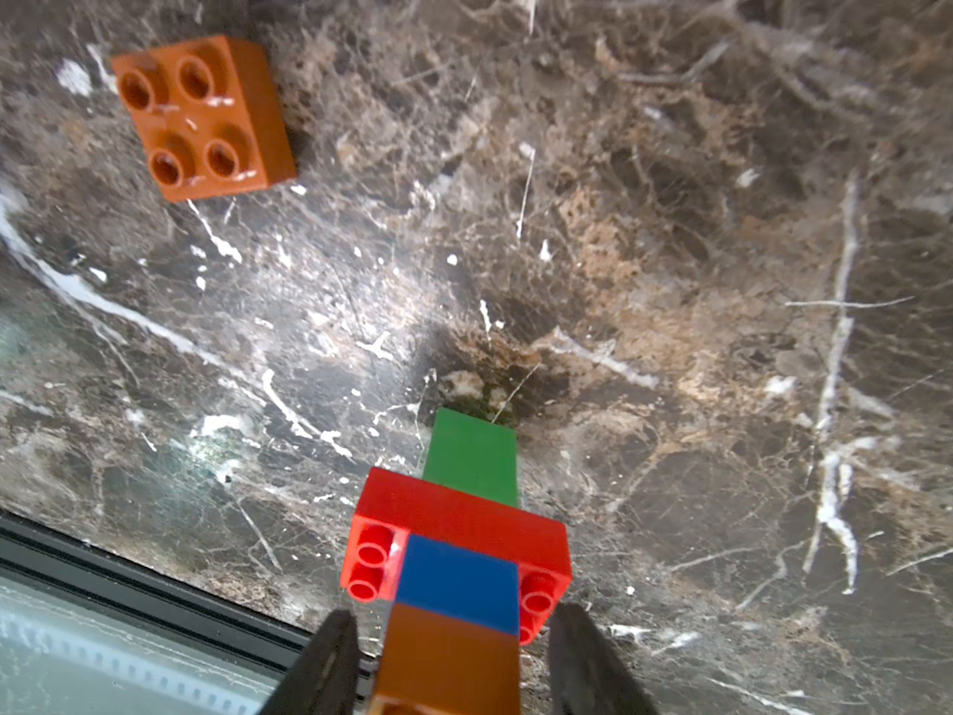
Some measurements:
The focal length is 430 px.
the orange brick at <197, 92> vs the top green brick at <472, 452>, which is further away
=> top green brick
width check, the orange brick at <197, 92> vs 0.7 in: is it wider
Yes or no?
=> Yes.
